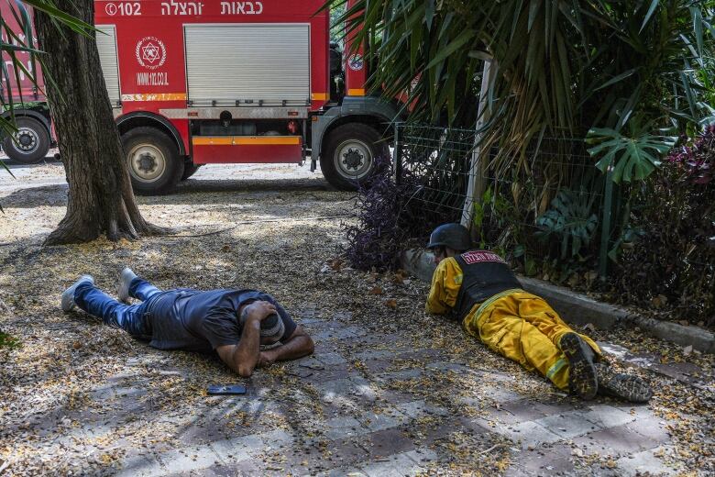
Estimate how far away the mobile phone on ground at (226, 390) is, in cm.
362.5
